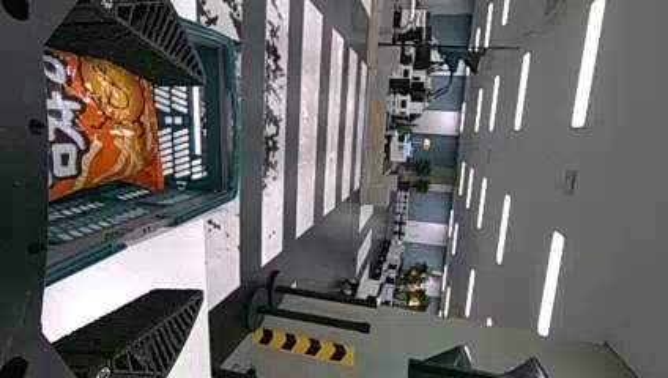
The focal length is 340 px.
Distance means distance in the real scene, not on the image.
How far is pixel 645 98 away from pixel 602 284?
151.0 centimetres

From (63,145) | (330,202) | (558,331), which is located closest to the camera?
(63,145)

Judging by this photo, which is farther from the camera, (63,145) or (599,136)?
(599,136)

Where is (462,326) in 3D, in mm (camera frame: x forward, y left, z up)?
(2878, -1085, -1183)

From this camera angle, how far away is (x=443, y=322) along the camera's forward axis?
2.942 m

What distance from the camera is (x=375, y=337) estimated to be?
268.9 centimetres

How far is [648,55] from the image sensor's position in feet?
8.317

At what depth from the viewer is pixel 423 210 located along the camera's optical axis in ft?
50.225

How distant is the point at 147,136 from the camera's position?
1.355 feet

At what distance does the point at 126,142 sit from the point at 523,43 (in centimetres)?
706.8

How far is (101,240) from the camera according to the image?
27.6 centimetres

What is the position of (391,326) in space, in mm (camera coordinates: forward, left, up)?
(2859, -481, -1172)

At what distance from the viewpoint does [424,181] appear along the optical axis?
49.461ft

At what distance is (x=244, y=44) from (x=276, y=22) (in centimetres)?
51.3

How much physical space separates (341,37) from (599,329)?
3.989 metres

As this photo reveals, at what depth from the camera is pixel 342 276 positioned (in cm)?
589.1

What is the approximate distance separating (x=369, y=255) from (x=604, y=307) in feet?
21.254

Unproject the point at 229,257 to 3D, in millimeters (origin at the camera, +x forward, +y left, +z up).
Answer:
(2198, 676, -452)

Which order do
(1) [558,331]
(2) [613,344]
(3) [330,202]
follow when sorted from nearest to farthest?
(2) [613,344]
(1) [558,331]
(3) [330,202]

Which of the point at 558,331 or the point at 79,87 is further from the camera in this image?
the point at 558,331

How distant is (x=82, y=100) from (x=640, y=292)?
10.617 feet

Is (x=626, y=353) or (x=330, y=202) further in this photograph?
(x=330, y=202)

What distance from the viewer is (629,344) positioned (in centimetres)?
243.6
